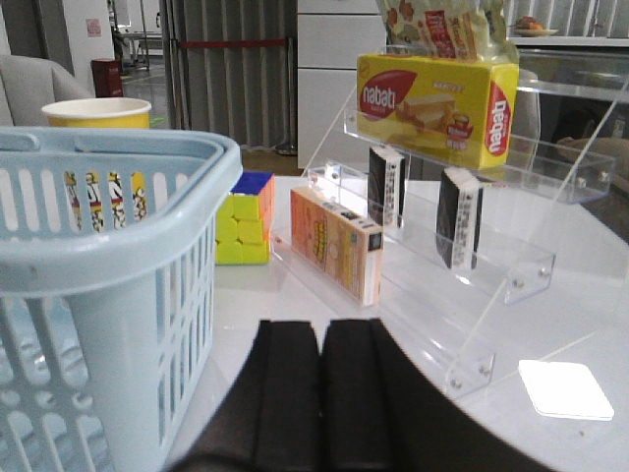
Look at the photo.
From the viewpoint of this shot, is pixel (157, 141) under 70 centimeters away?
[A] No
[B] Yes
B
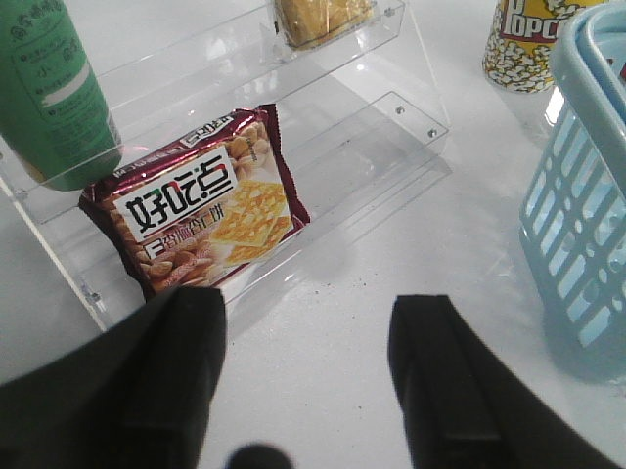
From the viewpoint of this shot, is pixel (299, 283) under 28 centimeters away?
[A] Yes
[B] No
B
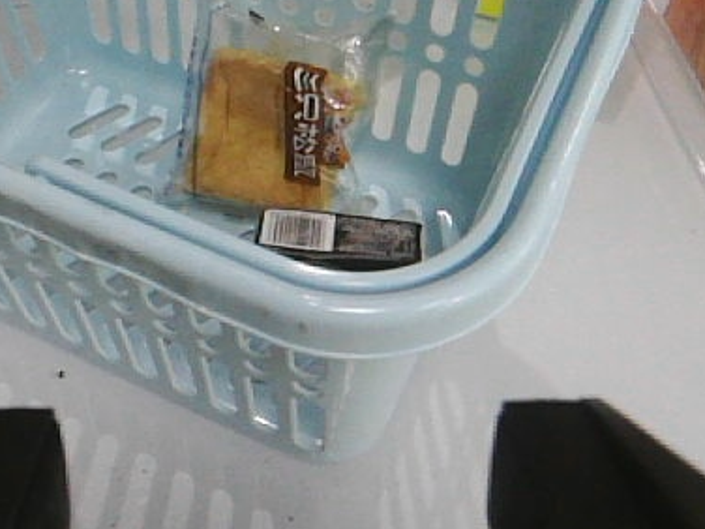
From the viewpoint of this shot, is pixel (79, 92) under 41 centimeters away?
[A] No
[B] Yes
A
